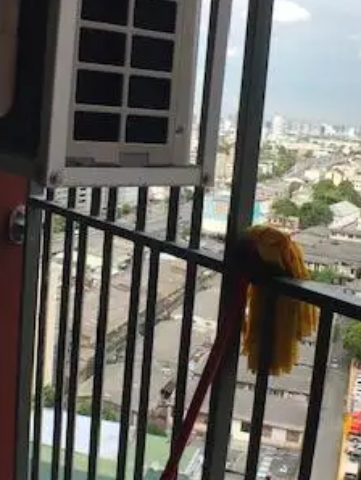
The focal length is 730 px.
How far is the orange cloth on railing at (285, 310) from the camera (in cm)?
136.1
